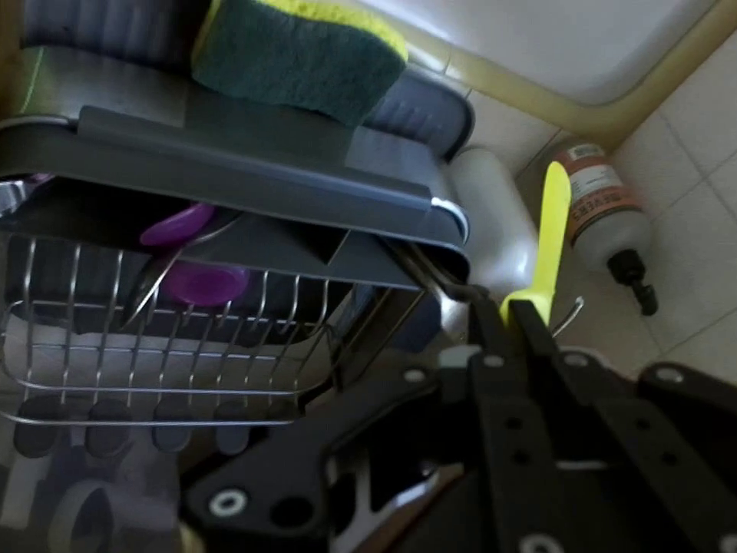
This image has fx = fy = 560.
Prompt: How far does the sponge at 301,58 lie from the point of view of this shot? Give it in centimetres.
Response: Somewhere near 34.3 cm.

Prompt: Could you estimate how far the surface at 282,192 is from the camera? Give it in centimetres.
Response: Roughly 33.9 cm from the viewpoint.

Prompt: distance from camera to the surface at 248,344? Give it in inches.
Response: Somewhere near 24.7 in.

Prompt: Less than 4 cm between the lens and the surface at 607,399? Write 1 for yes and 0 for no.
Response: 0

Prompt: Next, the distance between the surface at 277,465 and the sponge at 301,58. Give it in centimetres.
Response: Roughly 29.9 cm in a straight line.

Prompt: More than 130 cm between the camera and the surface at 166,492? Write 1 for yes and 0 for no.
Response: 0

